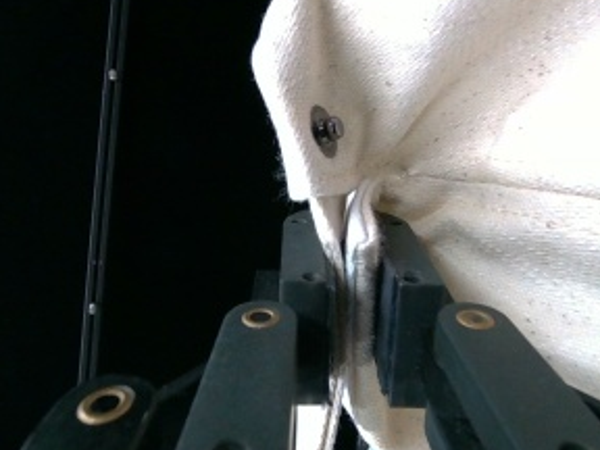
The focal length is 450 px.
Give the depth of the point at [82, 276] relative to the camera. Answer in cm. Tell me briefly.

Around 100.8 cm.

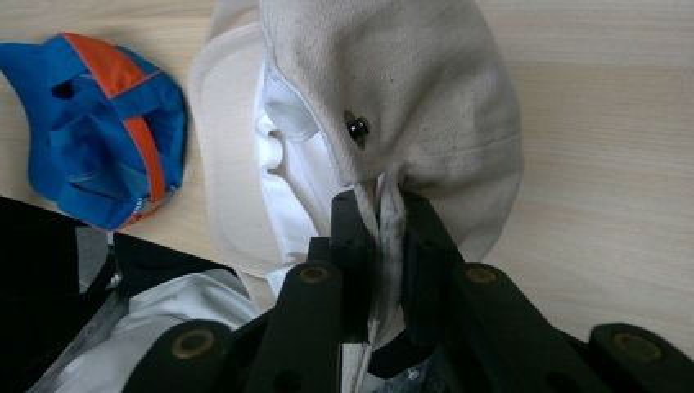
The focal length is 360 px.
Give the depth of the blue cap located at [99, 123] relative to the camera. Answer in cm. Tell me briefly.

Around 31.1 cm.

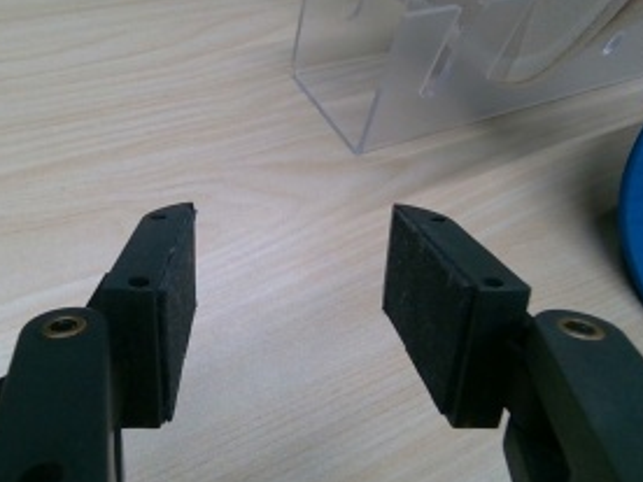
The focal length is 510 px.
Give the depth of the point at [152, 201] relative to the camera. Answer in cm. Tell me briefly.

Around 19.5 cm.

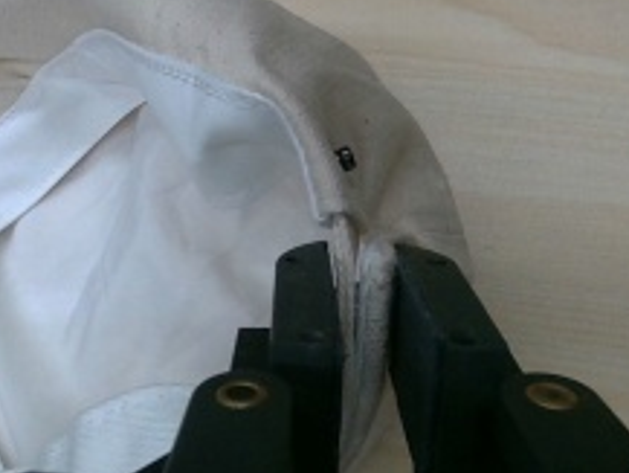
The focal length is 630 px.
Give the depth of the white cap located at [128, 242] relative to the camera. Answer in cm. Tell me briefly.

Around 21.8 cm.

